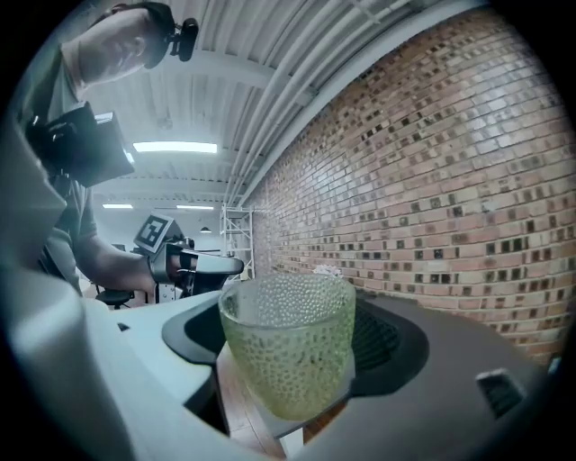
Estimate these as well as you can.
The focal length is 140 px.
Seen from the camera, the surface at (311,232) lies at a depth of 1.256 metres.
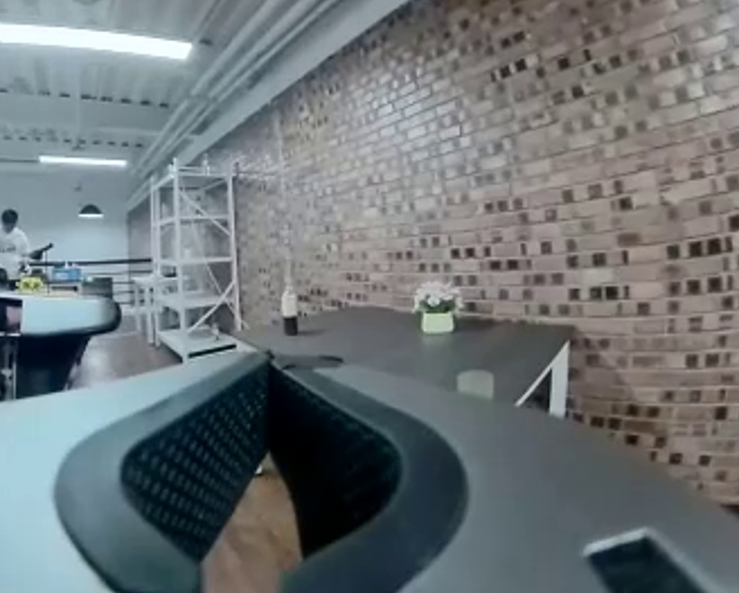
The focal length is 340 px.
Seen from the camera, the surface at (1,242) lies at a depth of 2.041 metres.
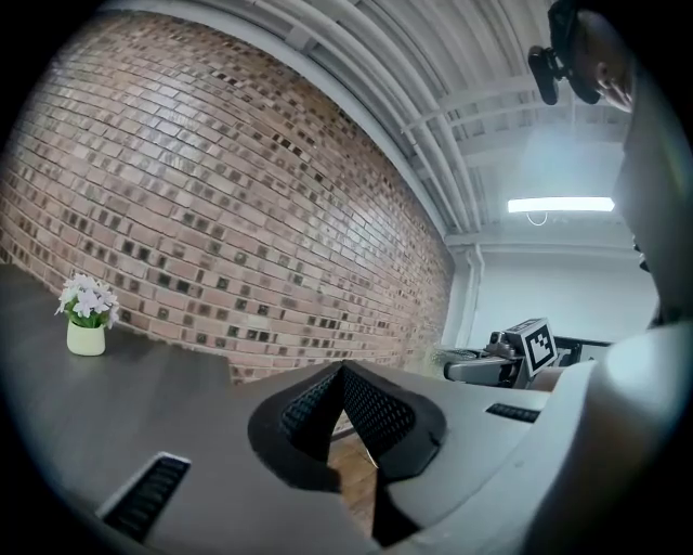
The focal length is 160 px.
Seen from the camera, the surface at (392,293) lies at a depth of 1.326 metres.
